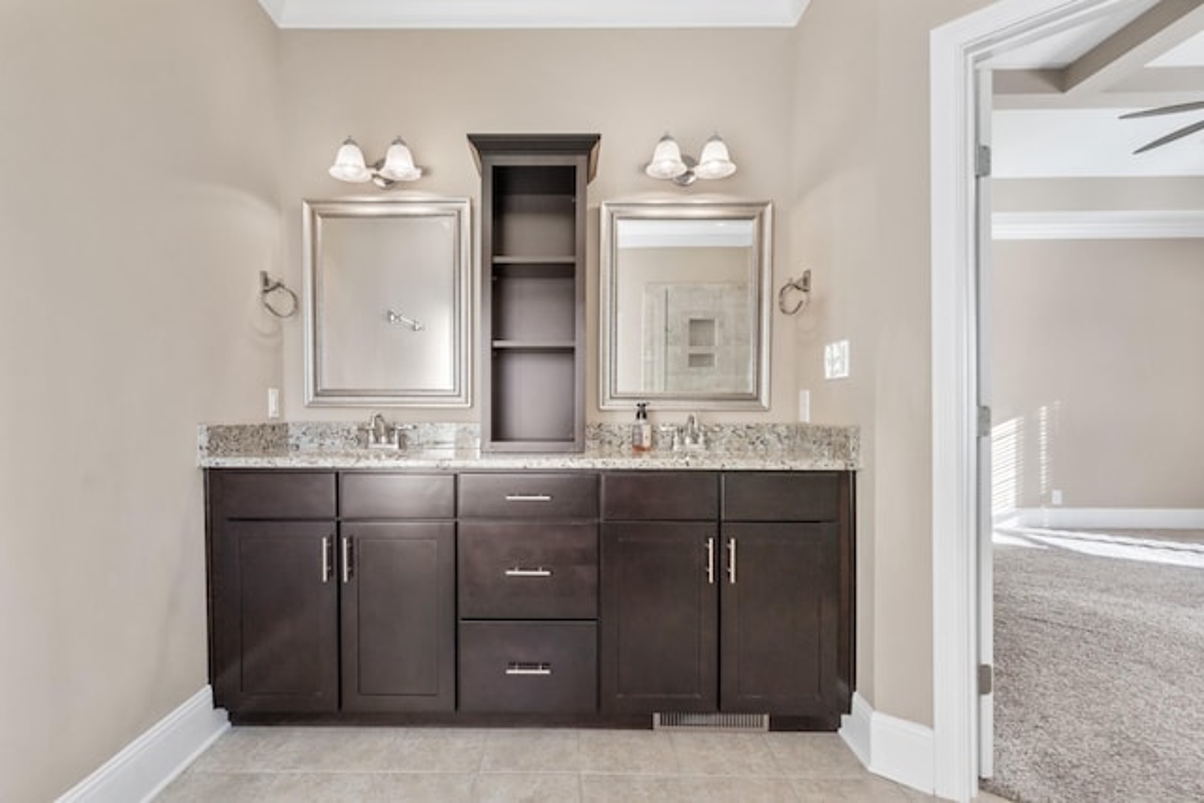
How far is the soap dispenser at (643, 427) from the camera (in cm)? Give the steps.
Edge pixels: (643, 401), (641, 452)
Physical size ≈ 21.3 cm
Size in pixels = √((643 - 641)² + (452 - 401)²) = 51 px
Focal length ≈ 580 px
Distance = focal length × physical size / size in pixels = 580 × 21.3 / 51 = 242.2 cm
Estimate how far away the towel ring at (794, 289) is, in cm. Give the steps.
Edge pixels: (811, 273), (777, 307)
Physical size ≈ 20.0 cm
Size in pixels = √((811 - 777)² + (307 - 273)²) = 48 px
Distance = focal length × physical size / size in pixels = 580 × 20.0 / 48 = 241.7 cm
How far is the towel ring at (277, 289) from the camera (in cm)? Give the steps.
Edge pixels: (259, 277), (297, 312)
Physical size ≈ 21.7 cm
Size in pixels = √((297 - 259)² + (312 - 277)²) = 52 px
Distance = focal length × physical size / size in pixels = 580 × 21.7 / 52 = 242.0 cm
